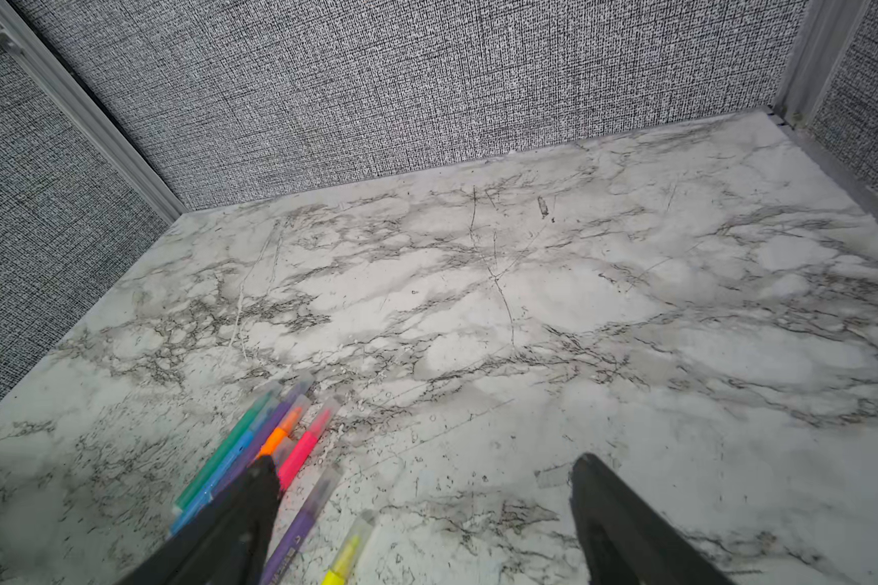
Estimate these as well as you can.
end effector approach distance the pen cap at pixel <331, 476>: 0.130 meters
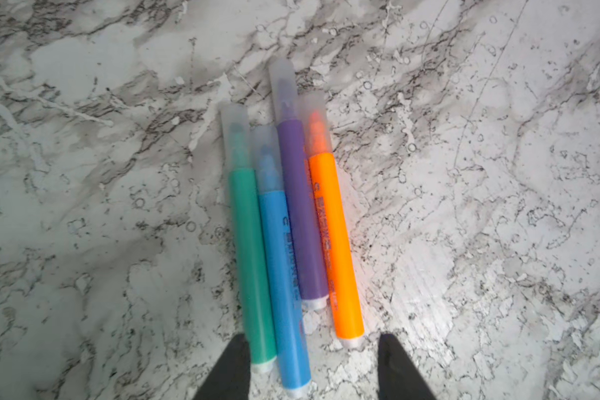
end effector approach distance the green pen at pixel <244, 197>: 0.092 meters
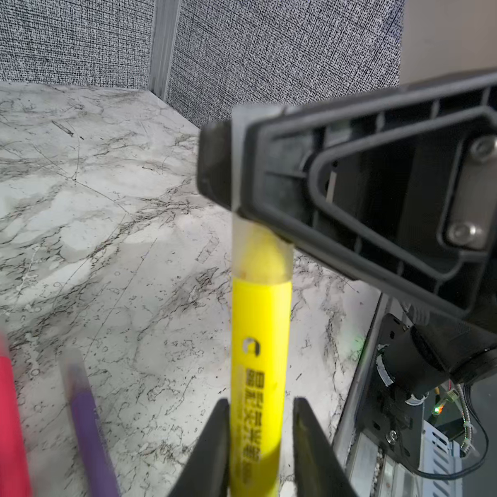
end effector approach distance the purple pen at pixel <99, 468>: 0.041 meters
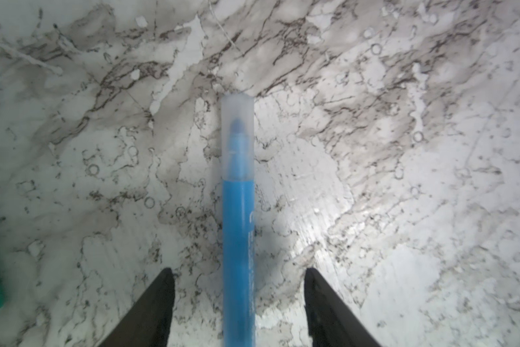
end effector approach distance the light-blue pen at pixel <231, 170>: 0.023 meters
